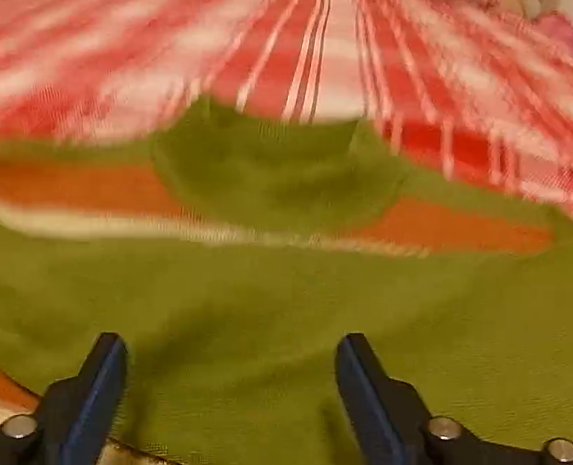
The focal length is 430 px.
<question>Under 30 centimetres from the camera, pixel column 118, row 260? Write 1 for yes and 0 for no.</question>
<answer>1</answer>
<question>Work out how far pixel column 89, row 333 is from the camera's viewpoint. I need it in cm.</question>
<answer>15 centimetres</answer>
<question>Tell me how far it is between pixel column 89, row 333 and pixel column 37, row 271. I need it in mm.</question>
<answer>40 millimetres</answer>
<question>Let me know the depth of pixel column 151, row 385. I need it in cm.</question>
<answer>14 centimetres</answer>
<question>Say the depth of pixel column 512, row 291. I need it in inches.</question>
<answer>8 inches</answer>
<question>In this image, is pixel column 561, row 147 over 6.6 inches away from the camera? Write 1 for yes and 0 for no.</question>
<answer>1</answer>
